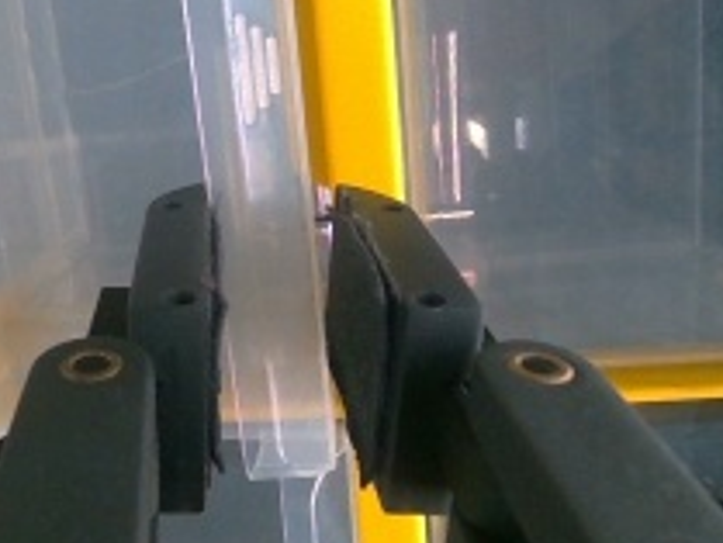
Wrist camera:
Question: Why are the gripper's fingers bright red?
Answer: They aren't red; they're black.

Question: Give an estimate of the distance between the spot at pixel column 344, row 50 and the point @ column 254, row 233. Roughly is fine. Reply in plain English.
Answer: That's roughly 3 centimetres.

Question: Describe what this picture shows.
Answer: A black two-fingered gripper is positioned around the edge of a clear plastic object, with yellow strips and more see-through panels behind it.

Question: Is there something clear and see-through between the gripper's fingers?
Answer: Yes, a clear plastic piece.

